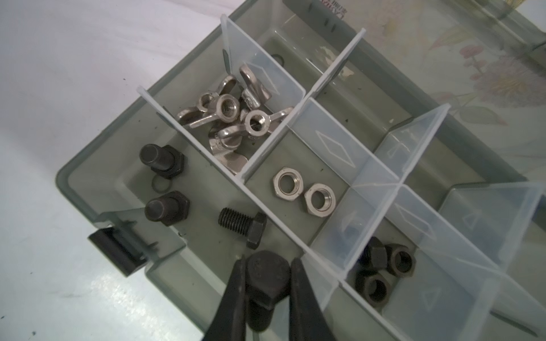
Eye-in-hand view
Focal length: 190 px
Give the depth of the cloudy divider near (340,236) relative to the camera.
The estimated depth of the cloudy divider near (340,236) from the camera is 4.9 inches.
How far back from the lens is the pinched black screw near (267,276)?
Looking through the camera, the pinched black screw near (267,276) is about 3.4 inches away.
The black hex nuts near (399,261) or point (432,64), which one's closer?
Comparing point (432,64) and the black hex nuts near (399,261), the smaller distance from the camera belongs to the black hex nuts near (399,261).
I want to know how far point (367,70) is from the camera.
Measured from the camera, point (367,70) is 5.9 inches away.
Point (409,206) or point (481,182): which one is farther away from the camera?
From the camera's viewpoint, the farther of point (409,206) and point (481,182) is point (481,182).
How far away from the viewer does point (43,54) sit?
Judging by eye, point (43,54) is 6.4 inches from the camera.
